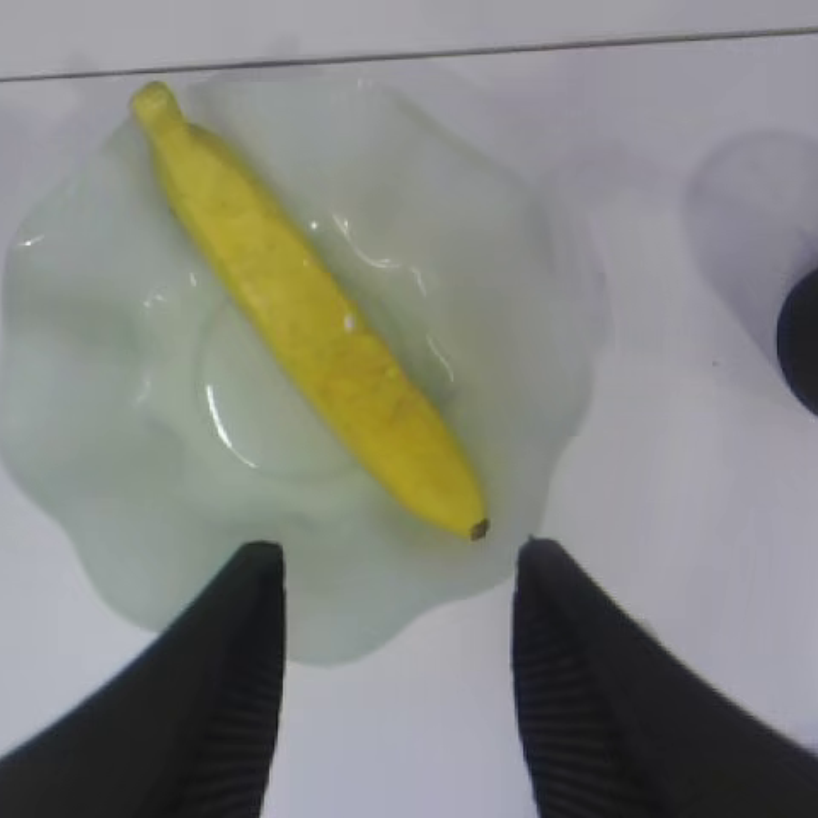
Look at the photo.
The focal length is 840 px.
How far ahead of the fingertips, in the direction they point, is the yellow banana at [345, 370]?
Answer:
7.8 in forward.
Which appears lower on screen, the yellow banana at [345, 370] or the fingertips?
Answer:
In the picture, the fingertips appear lower than the yellow banana at [345, 370].
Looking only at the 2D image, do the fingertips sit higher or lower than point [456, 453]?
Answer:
In the 2D image, the fingertips appear lower than point [456, 453].
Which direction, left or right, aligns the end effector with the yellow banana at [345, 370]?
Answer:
Easy: left.
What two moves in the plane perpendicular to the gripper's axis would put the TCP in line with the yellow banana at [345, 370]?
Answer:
The gripper should go 0.8 in left and 1.5 in down.
